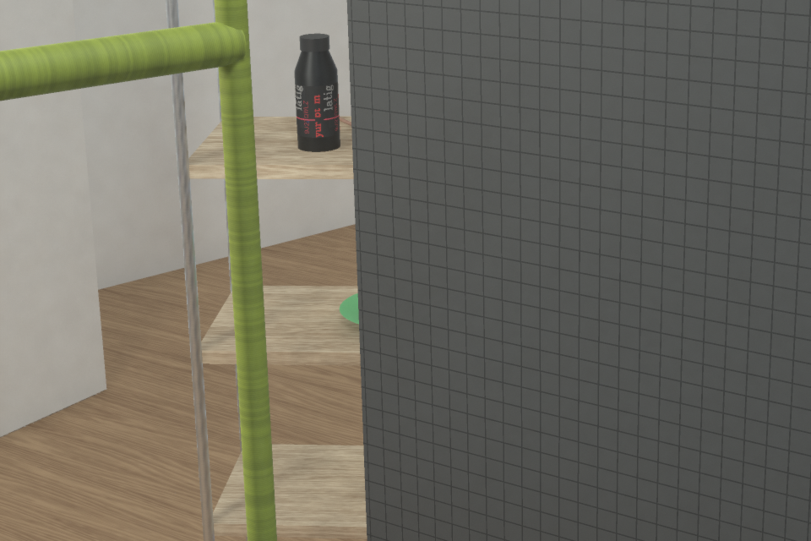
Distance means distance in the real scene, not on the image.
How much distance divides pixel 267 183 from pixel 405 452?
127.25 inches

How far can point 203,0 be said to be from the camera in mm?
3841

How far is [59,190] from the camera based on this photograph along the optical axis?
308.2 centimetres

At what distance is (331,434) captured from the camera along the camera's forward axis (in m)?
3.05

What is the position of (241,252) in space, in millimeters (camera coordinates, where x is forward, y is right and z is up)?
(527, -51, 6)

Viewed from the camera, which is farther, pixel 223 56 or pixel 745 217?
pixel 745 217

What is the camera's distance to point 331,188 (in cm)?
419.7

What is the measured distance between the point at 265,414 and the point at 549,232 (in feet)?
0.87

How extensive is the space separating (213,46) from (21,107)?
256.1 cm

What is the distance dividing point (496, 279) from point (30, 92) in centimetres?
37.3

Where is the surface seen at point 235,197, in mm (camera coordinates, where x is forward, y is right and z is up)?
(522, -52, 22)

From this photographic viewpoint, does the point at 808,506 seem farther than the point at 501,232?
No

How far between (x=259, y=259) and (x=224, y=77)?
0.192 feet

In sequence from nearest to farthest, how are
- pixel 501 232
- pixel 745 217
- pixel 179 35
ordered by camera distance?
pixel 179 35, pixel 745 217, pixel 501 232

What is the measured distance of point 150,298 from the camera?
12.373 ft

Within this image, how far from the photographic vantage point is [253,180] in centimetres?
52.3

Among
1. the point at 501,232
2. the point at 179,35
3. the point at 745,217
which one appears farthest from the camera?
the point at 501,232

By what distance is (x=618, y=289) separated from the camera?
2.514 feet

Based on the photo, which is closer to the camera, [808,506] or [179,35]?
[179,35]

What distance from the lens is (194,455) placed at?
9.763 feet

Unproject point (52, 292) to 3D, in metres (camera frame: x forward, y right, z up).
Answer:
(3.110, -0.641, -0.041)

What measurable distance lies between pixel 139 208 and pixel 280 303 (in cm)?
202.9

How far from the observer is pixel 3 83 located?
0.46 m
